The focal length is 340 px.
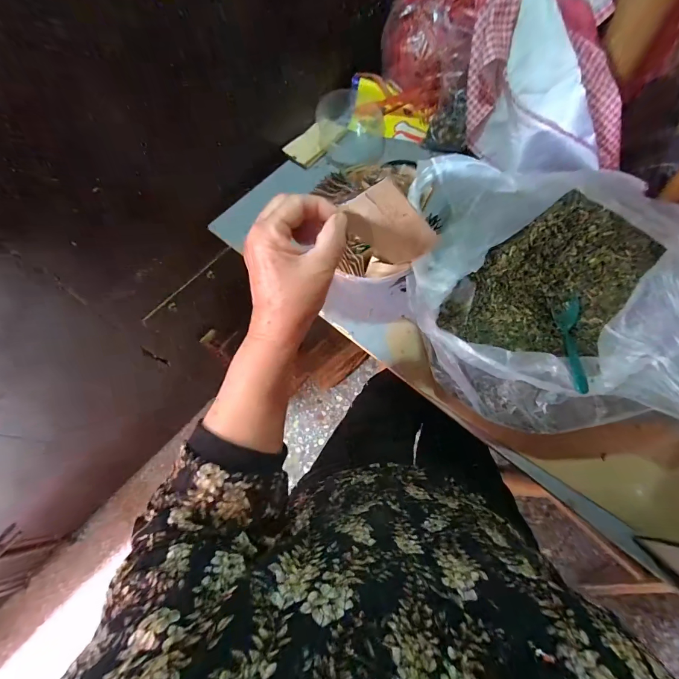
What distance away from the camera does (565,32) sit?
0.461 m

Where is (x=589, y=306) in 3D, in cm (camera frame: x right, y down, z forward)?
(31.4, -4.2, 43.3)

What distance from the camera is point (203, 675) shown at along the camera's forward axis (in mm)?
136

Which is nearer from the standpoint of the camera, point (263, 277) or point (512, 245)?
point (263, 277)

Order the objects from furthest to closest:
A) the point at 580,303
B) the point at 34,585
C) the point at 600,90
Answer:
1. the point at 34,585
2. the point at 600,90
3. the point at 580,303

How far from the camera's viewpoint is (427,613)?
177mm

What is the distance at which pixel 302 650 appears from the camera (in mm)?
146

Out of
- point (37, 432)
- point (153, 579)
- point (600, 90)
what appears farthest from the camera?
point (37, 432)

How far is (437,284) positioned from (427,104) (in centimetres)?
44.9

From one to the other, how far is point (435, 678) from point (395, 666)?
19mm

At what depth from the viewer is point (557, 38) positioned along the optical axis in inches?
18.30

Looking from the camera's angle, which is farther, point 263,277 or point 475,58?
point 475,58

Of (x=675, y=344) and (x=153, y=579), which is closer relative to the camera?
(x=153, y=579)

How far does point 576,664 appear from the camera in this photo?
0.560 feet

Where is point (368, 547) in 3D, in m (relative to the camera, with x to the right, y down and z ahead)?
(0.018, 0.131, 0.217)

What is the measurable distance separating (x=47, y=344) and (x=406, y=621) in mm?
934

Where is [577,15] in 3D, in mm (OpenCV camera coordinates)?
(328, -447, 475)

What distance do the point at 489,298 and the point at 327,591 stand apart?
360 mm

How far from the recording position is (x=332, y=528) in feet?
0.818

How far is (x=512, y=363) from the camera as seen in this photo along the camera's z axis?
0.355m

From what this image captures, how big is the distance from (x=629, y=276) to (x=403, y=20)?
521 mm

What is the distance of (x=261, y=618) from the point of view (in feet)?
0.539

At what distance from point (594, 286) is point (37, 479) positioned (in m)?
1.099
